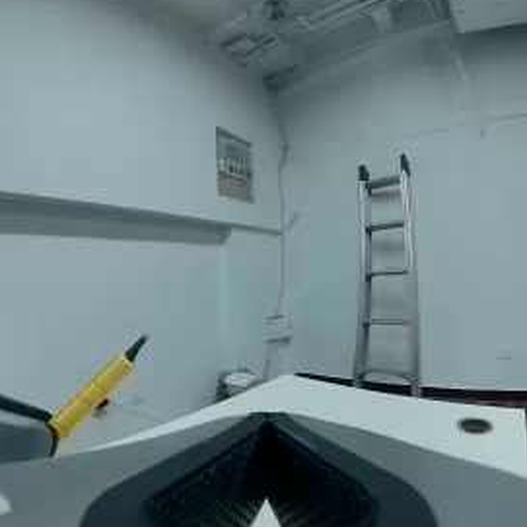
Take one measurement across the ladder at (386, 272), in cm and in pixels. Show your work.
True size ≈ 160.4 cm
Endpoints: (386, 175), (386, 376)
Apparent size = 376 − 175 = 201 px
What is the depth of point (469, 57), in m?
1.805
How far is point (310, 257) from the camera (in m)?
2.617
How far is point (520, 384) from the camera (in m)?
1.711
